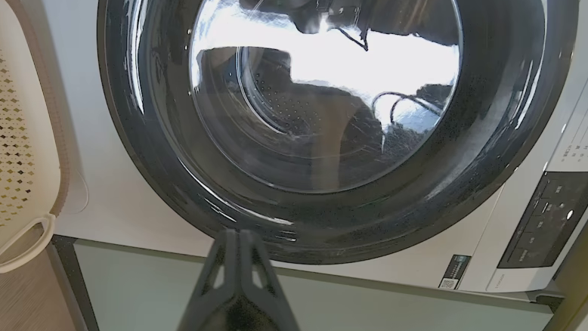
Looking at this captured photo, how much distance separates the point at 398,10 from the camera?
16.74 inches

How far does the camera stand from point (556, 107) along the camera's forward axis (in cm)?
44.0

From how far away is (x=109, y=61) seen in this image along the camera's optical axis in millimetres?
405

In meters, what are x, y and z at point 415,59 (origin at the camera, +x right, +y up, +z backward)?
(0.132, 0.117, -0.443)

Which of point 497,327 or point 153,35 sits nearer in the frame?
point 153,35

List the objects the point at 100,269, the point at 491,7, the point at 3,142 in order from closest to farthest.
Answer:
1. the point at 491,7
2. the point at 3,142
3. the point at 100,269

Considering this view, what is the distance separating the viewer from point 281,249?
0.503 metres

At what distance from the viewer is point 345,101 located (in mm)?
472

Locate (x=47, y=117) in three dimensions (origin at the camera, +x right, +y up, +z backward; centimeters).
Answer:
(-31.4, 6.3, -44.3)

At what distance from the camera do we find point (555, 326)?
600 millimetres

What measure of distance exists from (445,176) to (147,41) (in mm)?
369

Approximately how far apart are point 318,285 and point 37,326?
545 millimetres

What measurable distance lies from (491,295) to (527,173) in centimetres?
20.4

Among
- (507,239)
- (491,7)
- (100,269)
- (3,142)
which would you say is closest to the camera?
(491,7)

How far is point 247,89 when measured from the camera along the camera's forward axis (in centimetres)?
47.2

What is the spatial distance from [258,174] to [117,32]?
0.237 m

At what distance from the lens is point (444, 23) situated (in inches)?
16.55

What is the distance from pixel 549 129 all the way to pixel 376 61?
0.204 meters

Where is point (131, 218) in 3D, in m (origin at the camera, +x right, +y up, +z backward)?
(-0.254, -0.083, -0.556)

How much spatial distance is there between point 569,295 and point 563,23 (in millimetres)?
405

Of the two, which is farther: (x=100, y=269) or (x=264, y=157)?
(x=100, y=269)

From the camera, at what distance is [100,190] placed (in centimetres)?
53.5
